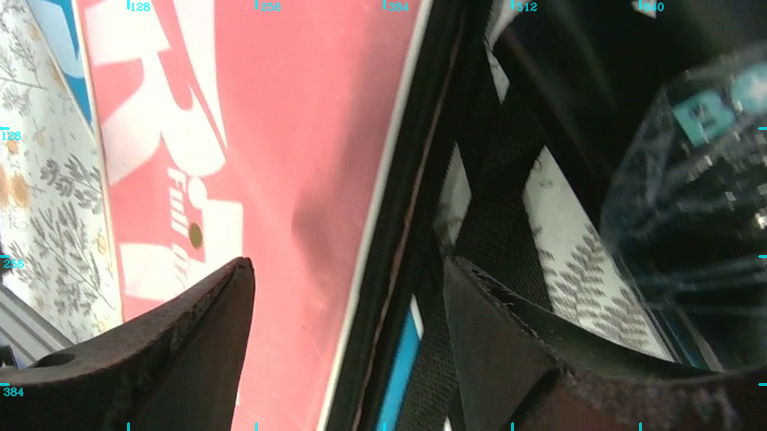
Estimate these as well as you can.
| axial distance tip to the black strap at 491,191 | 1.6 inches |
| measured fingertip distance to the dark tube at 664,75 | 3.7 inches |
